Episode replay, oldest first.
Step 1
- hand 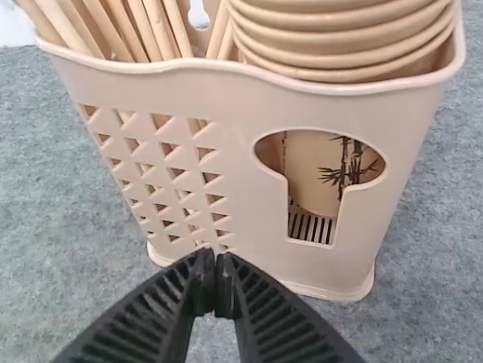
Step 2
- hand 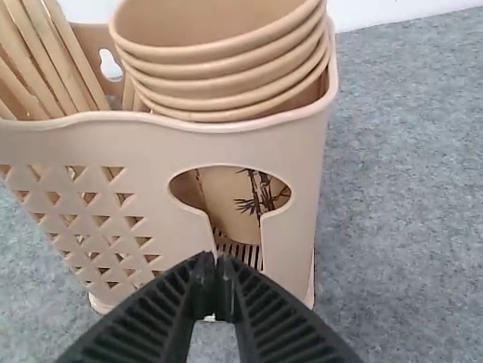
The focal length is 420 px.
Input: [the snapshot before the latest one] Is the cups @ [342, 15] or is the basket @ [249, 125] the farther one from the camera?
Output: the basket
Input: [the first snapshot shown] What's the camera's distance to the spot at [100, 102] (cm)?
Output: about 15.2 centimeters
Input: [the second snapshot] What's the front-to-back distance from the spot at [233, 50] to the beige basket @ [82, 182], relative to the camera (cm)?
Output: about 4.7 centimeters
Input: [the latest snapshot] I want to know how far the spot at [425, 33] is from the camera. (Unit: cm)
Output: about 39.8 centimeters
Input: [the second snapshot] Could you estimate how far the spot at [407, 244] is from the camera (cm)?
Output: about 26.1 centimeters
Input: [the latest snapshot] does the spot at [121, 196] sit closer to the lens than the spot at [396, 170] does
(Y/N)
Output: Y
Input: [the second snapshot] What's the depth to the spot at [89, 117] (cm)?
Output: about 13.6 centimeters
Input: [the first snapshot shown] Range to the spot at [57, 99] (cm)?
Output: about 37.7 centimeters
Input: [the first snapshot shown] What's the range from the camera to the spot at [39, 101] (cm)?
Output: about 37.9 centimeters
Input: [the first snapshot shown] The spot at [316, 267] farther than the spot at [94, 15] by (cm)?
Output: about 6.4 centimeters
